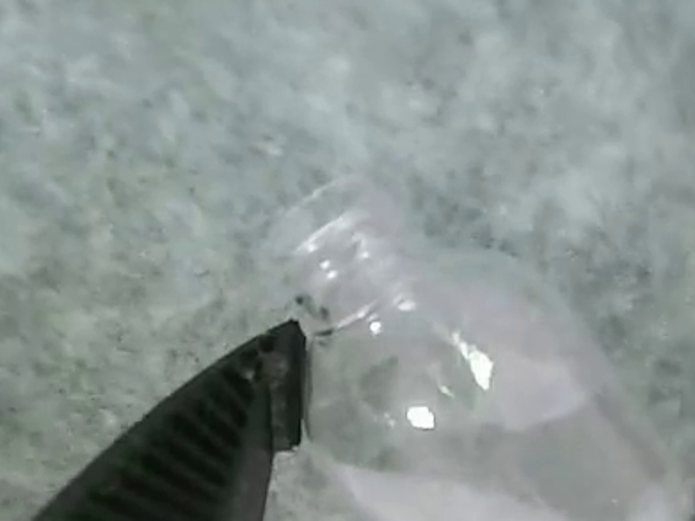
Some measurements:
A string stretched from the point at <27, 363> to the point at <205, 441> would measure 2 in.
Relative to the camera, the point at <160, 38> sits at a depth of 4 in.
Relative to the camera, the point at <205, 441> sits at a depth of 4 in.
